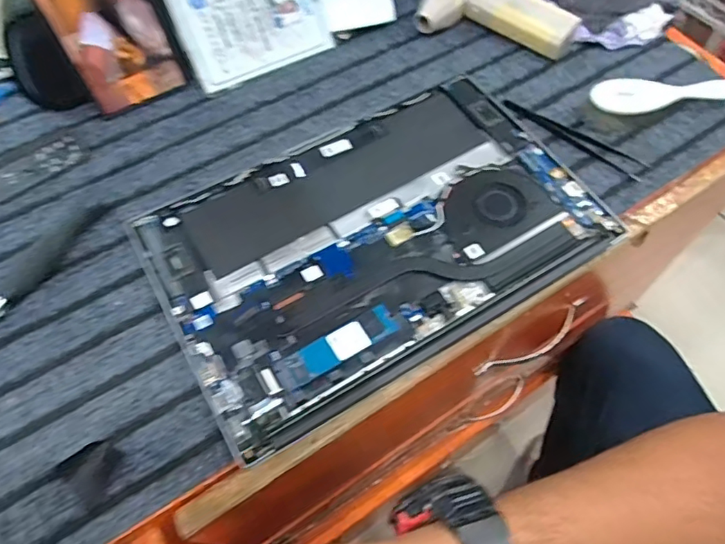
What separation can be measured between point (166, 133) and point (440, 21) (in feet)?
0.915

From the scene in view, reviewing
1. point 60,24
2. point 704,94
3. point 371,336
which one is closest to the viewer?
point 371,336

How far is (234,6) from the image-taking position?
483 mm

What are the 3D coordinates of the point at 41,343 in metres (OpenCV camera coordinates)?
(-0.225, 0.050, 0.386)

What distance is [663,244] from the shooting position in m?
0.740

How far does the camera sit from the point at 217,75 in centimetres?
50.0

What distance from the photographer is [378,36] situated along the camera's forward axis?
1.764 ft

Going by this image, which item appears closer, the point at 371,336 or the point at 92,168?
the point at 371,336

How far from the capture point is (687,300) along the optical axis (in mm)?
1335

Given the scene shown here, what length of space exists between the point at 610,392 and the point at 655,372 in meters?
0.060

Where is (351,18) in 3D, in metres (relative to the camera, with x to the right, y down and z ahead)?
(-0.010, -0.249, 0.525)

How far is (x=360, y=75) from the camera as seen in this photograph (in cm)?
51.1

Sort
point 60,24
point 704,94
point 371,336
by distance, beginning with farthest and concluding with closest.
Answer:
point 704,94 > point 60,24 > point 371,336

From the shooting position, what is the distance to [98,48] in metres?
0.450

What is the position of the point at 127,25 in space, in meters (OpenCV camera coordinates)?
(-0.195, -0.205, 0.453)

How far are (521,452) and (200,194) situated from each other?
35.26 inches

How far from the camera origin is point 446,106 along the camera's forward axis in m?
0.470

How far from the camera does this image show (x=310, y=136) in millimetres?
473

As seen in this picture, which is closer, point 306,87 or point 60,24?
point 60,24

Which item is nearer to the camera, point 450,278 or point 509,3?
point 450,278

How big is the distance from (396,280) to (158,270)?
173 millimetres

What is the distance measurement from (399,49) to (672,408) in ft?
1.645

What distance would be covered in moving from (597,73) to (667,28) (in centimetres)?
10.3
